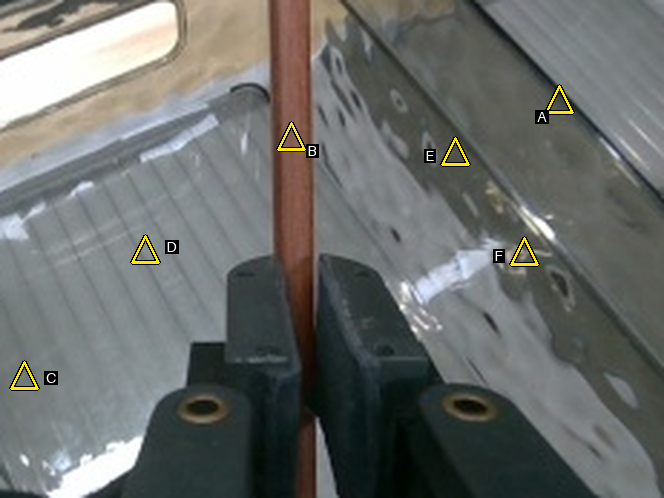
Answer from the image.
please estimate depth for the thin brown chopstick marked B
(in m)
0.09
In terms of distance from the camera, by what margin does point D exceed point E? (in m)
0.05
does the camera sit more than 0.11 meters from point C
Yes
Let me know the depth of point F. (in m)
0.17
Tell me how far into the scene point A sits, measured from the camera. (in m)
0.18
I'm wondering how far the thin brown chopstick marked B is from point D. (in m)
0.14
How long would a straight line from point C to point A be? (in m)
0.18
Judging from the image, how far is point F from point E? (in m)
0.03
